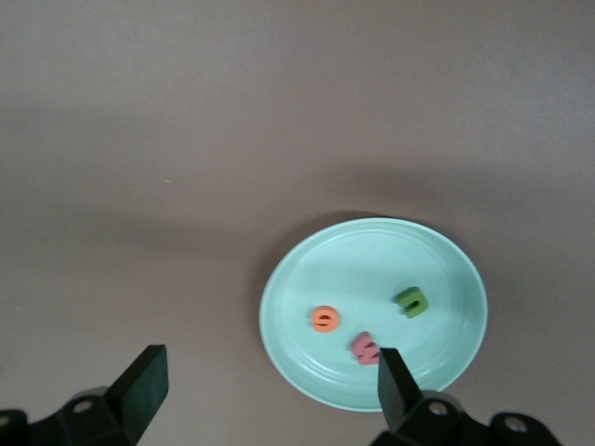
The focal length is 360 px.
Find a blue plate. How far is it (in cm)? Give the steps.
Location: (351, 267)
Opposite edges: (266, 348), (479, 276)
Size in pixels = sqrt((479 - 266)**2 + (348 - 276)**2) = 225 px
Actual size ~ 19.8 cm
Depth = focal length * actual size / size in pixels = 360 * 19.8 / 225 = 31.7 cm
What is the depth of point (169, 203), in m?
0.319
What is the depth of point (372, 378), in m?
0.359
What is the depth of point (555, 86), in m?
0.275
